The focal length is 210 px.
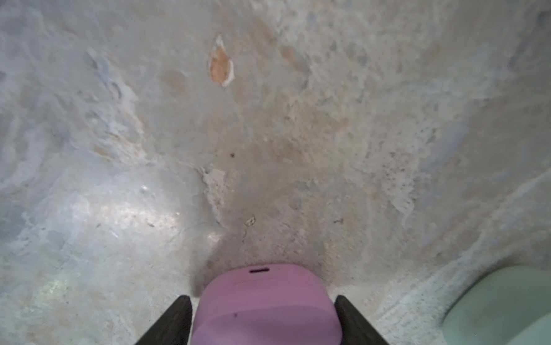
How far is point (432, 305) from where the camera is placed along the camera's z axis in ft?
0.386

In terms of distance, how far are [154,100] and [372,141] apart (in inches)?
3.09

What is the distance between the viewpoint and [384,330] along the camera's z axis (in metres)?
0.120

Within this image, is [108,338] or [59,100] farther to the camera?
[108,338]

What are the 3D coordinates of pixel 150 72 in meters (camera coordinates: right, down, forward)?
(-0.040, -0.029, 0.065)

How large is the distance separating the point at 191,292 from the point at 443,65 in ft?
0.429

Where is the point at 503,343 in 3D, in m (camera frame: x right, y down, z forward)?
(0.099, 0.070, 0.095)

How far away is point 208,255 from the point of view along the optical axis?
89 millimetres

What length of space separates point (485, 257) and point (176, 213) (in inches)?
5.83

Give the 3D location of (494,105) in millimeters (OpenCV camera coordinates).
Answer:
(78, -22, 85)

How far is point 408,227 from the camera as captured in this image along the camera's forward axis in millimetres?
98

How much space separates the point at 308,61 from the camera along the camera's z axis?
7.1cm

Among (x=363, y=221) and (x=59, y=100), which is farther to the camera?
(x=363, y=221)

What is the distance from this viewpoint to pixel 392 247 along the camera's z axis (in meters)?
0.100

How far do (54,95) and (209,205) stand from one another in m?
0.060

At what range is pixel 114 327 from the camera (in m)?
0.095

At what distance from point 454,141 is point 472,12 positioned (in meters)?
0.038

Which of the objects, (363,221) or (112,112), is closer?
(112,112)

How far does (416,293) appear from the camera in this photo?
113 mm

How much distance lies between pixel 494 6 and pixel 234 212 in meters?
0.105

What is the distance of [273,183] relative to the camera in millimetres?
83
